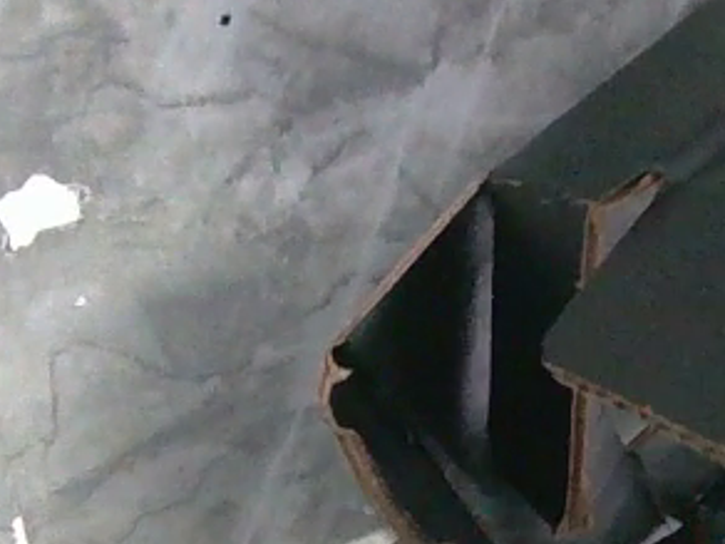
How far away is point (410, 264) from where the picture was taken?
0.426 feet

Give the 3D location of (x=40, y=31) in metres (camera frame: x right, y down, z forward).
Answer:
(-0.029, -0.022, 0.113)

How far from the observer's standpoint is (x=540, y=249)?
12.2cm

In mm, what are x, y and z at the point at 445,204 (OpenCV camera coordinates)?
(11, -8, 137)

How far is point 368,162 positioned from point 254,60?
18 mm

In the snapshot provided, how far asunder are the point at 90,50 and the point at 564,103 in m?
0.055

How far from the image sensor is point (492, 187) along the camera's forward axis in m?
0.132

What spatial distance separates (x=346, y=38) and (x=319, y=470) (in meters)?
0.056

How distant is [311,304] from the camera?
0.136m

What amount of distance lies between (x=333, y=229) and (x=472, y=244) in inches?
0.64

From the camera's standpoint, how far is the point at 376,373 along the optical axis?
129 mm

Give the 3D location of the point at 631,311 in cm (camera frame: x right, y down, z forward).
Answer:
(2.5, 0.4, 10.0)

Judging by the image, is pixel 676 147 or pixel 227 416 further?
pixel 227 416

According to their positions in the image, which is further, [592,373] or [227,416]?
[227,416]

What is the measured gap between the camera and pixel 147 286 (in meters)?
0.127

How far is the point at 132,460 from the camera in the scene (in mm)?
135

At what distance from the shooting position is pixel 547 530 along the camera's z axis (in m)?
0.130

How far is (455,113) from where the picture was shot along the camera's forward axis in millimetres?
133

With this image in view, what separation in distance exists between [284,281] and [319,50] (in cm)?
2.7

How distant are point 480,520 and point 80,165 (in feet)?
0.192
